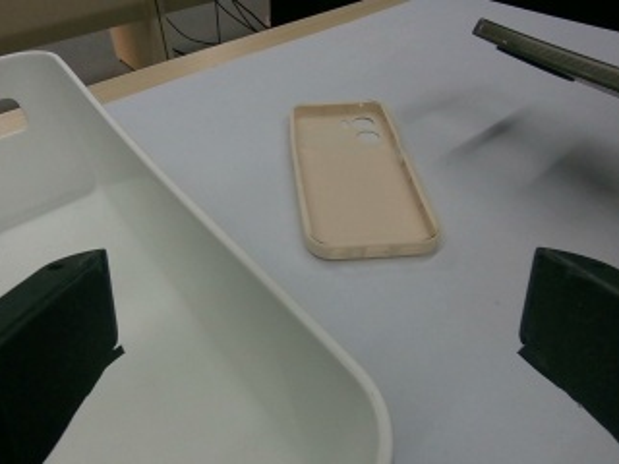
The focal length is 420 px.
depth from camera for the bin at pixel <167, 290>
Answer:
About 8.8 inches
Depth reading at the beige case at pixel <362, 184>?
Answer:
About 11.7 inches
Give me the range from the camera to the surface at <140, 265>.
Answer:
About 9.3 inches
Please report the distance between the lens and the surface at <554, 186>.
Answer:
About 11.9 inches
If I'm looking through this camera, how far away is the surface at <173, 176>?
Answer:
About 11.9 inches
